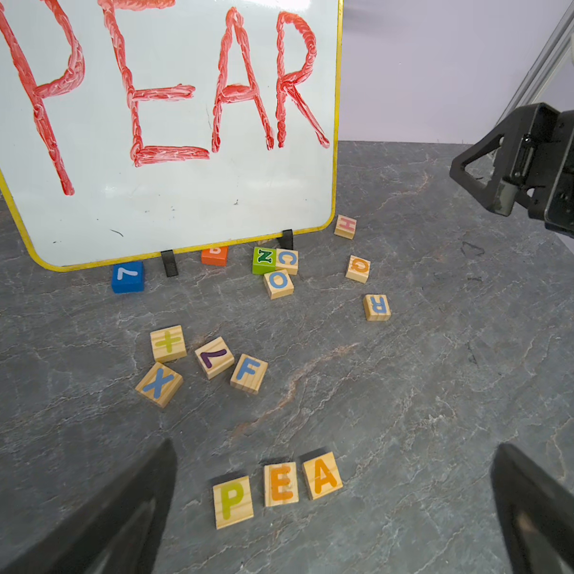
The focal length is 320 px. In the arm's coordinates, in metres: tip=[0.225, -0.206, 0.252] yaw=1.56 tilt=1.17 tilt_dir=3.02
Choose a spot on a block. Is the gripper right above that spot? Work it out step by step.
Block: pixel (232, 493)
Going straight down, the gripper lands at: (254, 530)
Gap right in the picture ≈ -0.023 m
Gap up in the picture ≈ 0.023 m
Picture right, in the arm's axes = (cos(yaw), sin(yaw)) = (cos(1.56), sin(1.56)) = (0.011, 1.000)
Picture up, in the arm's axes = (-sin(yaw), cos(yaw)) = (-1.000, 0.011)
Move = gap right · picture right + gap up · picture up = -0.023 · (0.011, 1.000) + 0.023 · (-1.000, 0.011) = (-0.023, -0.023) m
Target = tip + move = (0.225, -0.206) + (-0.023, -0.023) = (0.202, -0.229) m
Length of the move = √((-0.023)² + (-0.023)²) = 0.033 m
Lined up (within 0.02 m)? 0.033 ≥ 0.02, so no
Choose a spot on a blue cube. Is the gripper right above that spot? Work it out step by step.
Blue cube: pixel (126, 271)
Going straight down, the gripper lands at: (254, 530)
Gap right in the picture ≈ -0.176 m
Gap up in the picture ≈ 0.221 m
Picture right, in the arm's axes = (cos(yaw), sin(yaw)) = (cos(1.56), sin(1.56)) = (0.011, 1.000)
Picture up, in the arm's axes = (-sin(yaw), cos(yaw)) = (-1.000, 0.011)
Move = gap right · picture right + gap up · picture up = -0.176 · (0.011, 1.000) + 0.221 · (-1.000, 0.011) = (-0.223, -0.174) m
Target = tip + move = (0.225, -0.206) + (-0.223, -0.174) = (0.002, -0.380) m
Length of the move = √((-0.223)² + (-0.174)²) = 0.283 m
Lined up (within 0.02 m)? 0.283 ≥ 0.02, so no
